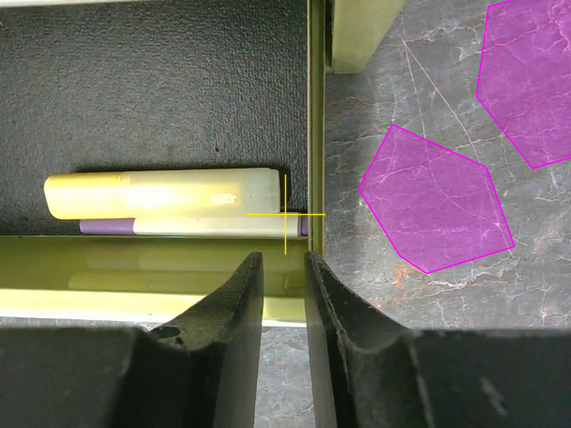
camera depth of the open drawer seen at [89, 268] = 18 centimeters
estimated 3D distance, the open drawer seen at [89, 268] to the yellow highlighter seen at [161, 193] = 5 centimeters
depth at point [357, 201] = 21 centimeters
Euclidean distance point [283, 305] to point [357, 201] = 8 centimeters
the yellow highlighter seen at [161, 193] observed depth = 19 centimeters
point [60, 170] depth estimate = 21 centimeters
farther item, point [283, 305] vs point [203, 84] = Point [203, 84]
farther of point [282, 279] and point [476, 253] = Point [476, 253]
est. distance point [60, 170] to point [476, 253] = 23 centimeters
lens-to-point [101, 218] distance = 20 centimeters
